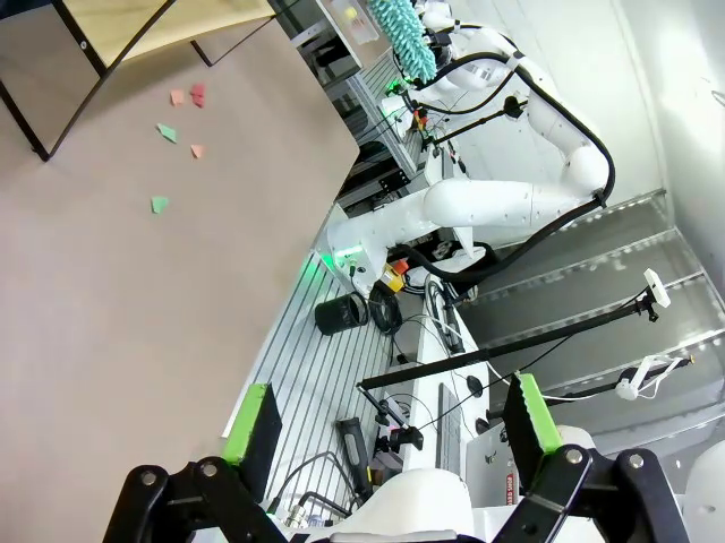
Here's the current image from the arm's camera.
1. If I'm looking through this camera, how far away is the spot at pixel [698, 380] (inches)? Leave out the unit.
91.5
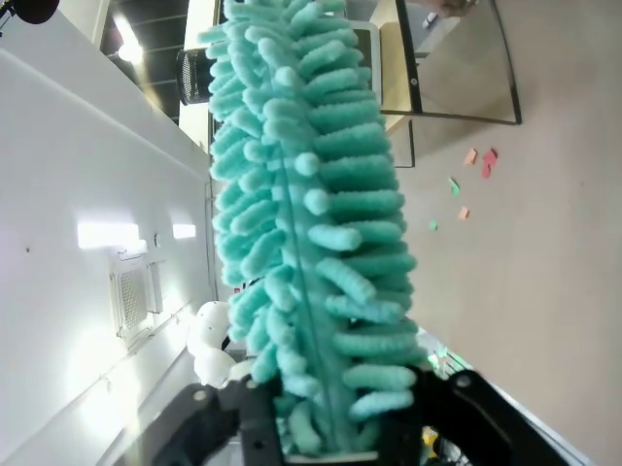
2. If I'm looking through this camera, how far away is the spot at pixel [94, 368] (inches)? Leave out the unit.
82.9
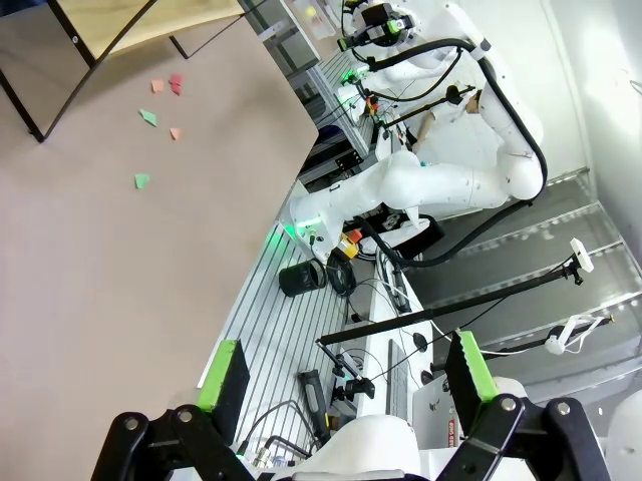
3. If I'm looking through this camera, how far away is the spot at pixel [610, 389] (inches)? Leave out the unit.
84.0
